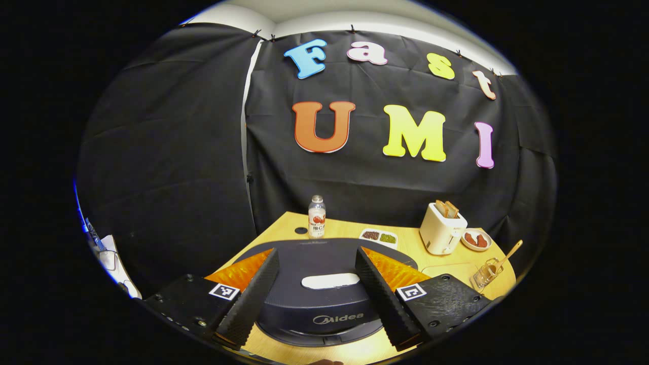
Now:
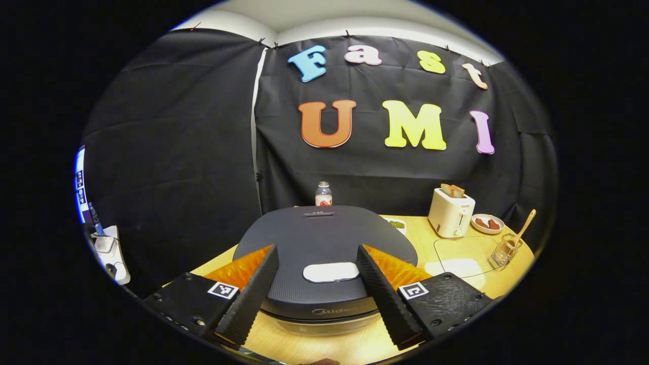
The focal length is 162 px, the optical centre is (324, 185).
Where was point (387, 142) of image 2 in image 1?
[385, 150]
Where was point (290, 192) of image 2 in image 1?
[282, 197]
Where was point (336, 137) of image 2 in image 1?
[332, 141]
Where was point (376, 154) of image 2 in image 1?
[372, 163]
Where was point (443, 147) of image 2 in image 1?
[442, 158]
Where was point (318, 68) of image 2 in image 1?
[317, 64]
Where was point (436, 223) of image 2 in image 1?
[427, 239]
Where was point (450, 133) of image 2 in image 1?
[451, 144]
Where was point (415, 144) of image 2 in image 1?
[413, 154]
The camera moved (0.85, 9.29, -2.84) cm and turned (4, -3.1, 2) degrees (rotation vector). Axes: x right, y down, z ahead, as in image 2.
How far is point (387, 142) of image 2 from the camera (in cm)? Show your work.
In image 1: (385, 150)
Lens distortion: too large to triangulate
Estimated depth ≈ 71.9 cm
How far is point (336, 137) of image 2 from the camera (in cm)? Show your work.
In image 1: (332, 141)
Lens distortion: too large to triangulate
Estimated depth ≈ 77.3 cm
